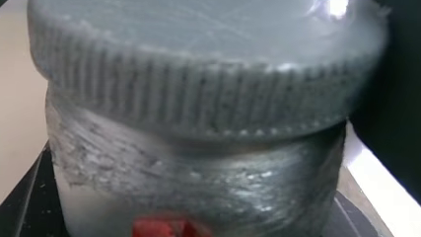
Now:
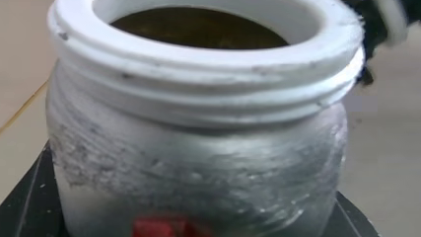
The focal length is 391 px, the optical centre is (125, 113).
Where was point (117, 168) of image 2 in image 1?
moved
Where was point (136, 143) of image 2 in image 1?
moved
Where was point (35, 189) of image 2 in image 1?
on the gripper
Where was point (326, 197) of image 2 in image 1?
on the gripper
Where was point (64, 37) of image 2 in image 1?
moved
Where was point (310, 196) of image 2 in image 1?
on the gripper
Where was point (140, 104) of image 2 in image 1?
moved
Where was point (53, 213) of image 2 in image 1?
on the gripper
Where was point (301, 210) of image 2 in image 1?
on the gripper
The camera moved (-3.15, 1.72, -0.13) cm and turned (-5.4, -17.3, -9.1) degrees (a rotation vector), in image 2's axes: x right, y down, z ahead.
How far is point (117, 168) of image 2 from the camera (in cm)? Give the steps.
Same point in image 1: it moved, so can't triangulate
Depth ≈ 5.3 cm
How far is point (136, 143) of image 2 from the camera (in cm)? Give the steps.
Same point in image 1: it moved, so can't triangulate
Depth ≈ 5.2 cm
